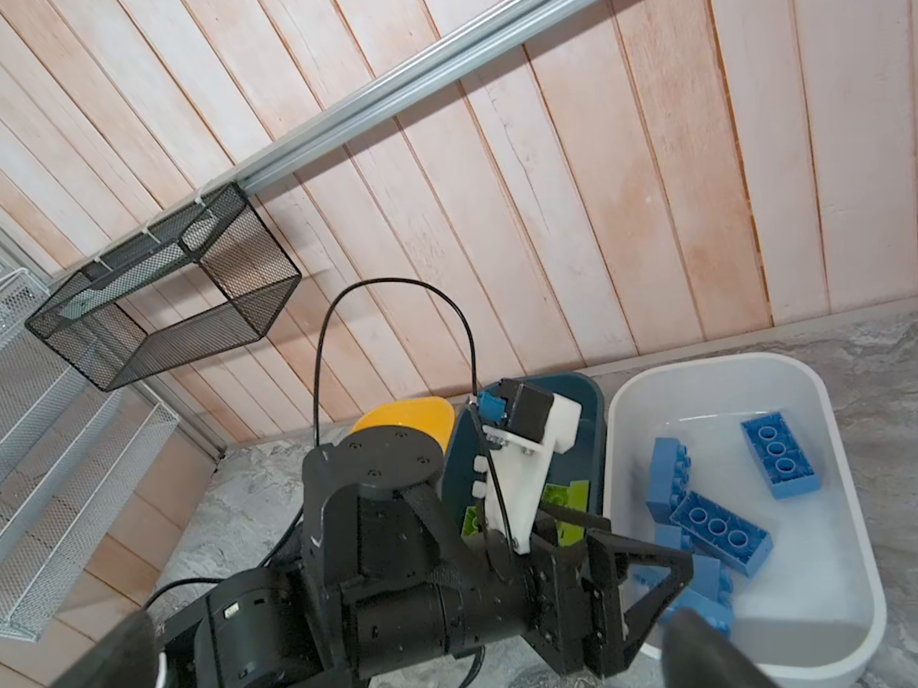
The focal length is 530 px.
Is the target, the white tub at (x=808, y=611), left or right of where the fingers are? Pretty sure it's right.
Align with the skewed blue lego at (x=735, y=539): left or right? Right, as far as I can tell.
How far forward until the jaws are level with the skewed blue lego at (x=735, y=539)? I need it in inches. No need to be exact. 10 inches forward.
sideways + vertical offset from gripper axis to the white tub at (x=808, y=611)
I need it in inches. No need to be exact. The gripper should go 11 inches right and 10 inches down.
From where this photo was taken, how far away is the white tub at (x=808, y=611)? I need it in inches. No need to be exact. 15 inches from the camera.
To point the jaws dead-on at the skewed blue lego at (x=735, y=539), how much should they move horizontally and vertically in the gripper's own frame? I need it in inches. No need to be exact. You'd move 10 inches right and 9 inches down.
